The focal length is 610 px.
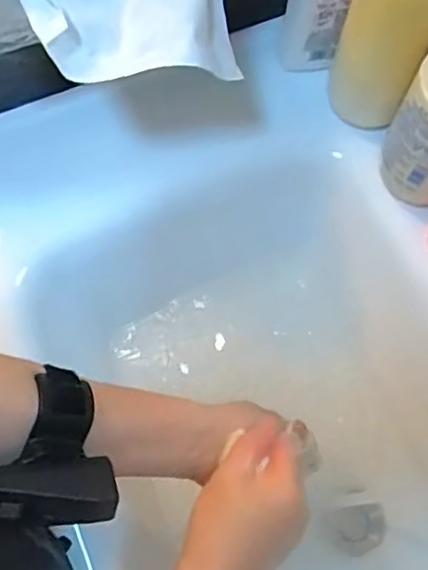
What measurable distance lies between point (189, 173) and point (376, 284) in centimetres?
20.9

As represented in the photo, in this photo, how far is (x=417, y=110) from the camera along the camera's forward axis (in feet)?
1.419

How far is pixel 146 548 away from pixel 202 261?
10.54 inches

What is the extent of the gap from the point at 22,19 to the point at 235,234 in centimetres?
26.8

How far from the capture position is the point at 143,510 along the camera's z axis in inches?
19.38

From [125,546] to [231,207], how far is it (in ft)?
1.030

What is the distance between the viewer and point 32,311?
0.591 meters

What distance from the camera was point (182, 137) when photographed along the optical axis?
57.6 cm

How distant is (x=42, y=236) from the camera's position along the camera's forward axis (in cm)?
57.5

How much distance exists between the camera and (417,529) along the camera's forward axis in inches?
22.56

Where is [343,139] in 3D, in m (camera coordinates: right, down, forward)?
(0.119, -0.133, 0.559)

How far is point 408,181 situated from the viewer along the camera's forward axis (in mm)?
494

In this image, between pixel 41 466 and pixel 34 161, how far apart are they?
313 mm

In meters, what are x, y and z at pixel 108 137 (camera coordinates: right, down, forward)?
(-0.099, -0.138, 0.576)

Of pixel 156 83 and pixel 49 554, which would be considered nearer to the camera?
pixel 49 554

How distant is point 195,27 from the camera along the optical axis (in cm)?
39.8

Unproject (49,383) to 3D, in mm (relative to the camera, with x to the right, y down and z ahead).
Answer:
(-101, 61, 378)

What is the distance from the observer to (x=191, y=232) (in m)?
0.603

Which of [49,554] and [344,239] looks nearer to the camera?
[49,554]

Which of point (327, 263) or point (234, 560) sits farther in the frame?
point (327, 263)
